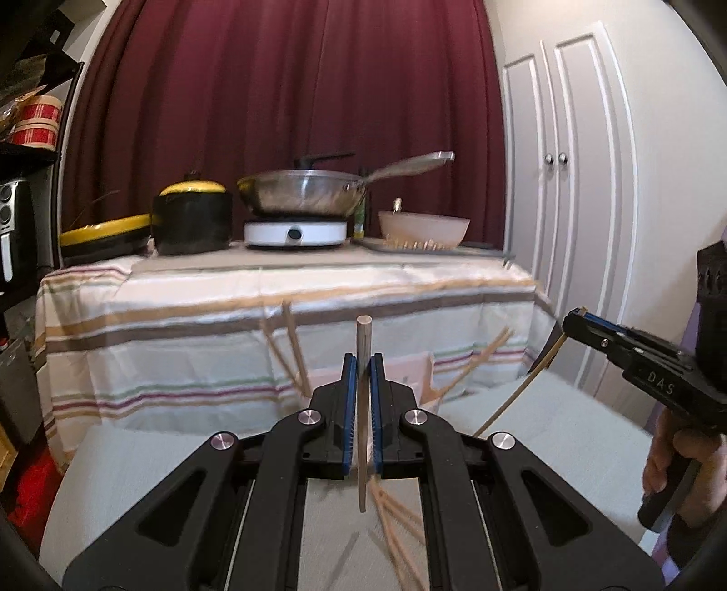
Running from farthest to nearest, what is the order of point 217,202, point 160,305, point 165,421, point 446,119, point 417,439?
point 446,119 > point 217,202 > point 165,421 > point 160,305 > point 417,439

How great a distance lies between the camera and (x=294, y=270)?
1.688ft

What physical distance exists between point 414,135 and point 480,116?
0.281 metres

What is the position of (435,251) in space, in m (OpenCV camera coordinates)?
(0.164, -0.098, 0.624)

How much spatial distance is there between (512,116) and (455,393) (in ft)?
3.865

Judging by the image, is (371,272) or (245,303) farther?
(371,272)

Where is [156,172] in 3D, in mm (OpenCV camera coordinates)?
(-711, -417, 700)

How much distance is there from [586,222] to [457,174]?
543mm

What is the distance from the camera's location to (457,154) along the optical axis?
38.98 inches

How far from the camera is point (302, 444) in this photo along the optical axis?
6.9 centimetres

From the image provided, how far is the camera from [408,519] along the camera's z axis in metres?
0.253

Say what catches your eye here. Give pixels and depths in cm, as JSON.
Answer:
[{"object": "pale bowl", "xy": [425, 227], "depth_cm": 59.3}, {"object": "white hob", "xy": [296, 234], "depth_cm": 54.3}, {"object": "yellow lid", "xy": [192, 187], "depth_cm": 50.1}, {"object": "wooden chopstick", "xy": [364, 332], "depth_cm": 11.1}, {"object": "striped cloth", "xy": [227, 318], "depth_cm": 43.1}, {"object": "steel pan", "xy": [305, 191], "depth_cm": 52.6}]

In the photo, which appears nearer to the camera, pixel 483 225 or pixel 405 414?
pixel 405 414

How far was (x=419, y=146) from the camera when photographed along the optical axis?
0.966 m

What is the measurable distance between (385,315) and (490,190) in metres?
0.757

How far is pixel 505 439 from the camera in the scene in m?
0.063

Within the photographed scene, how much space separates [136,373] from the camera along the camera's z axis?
39.4 cm

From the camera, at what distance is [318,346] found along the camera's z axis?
49.0 cm
